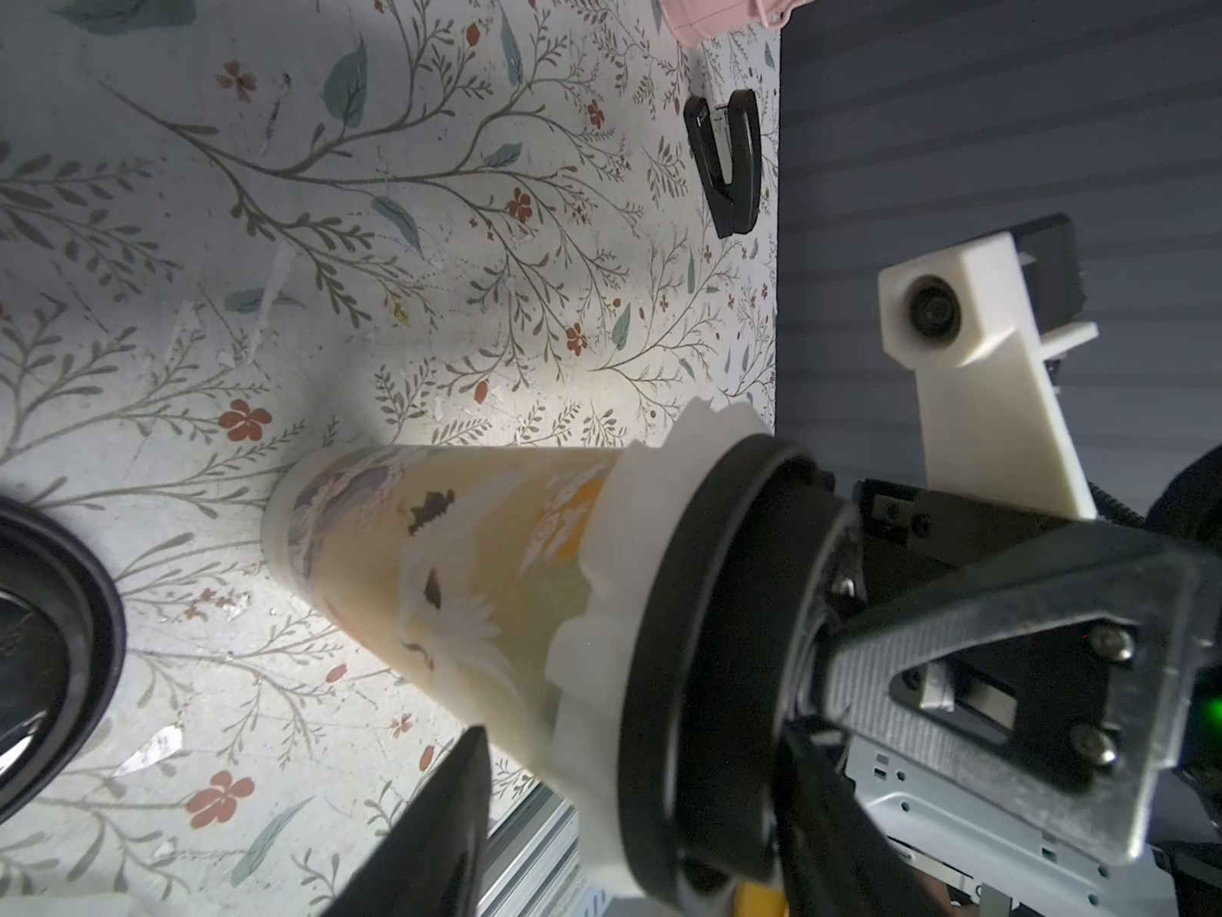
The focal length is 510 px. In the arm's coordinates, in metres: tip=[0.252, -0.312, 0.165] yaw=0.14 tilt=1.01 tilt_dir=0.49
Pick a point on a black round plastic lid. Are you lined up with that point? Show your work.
Black round plastic lid: pixel (57, 628)
Where the gripper would land, going straight down: (623, 749)
Error right in the picture ≈ -0.050 m
Error up in the picture ≈ 0.005 m
Picture right, in the arm's axes = (cos(yaw), sin(yaw)) = (cos(0.14), sin(0.14)) = (0.990, 0.140)
Picture up, in the arm's axes = (-sin(yaw), cos(yaw)) = (-0.140, 0.990)
Move = error right × picture right + error up × picture up = -0.050 × (0.990, 0.140) + 0.005 × (-0.140, 0.990) = (-0.050, -0.002) m
Goal = tip + move = (0.252, -0.312) + (-0.050, -0.002) = (0.202, -0.314) m
Distance to move = √((-0.050)² + (-0.002)²) = 0.050 m
Lined up (within 0.02 m)? 0.050 ≥ 0.02, so no
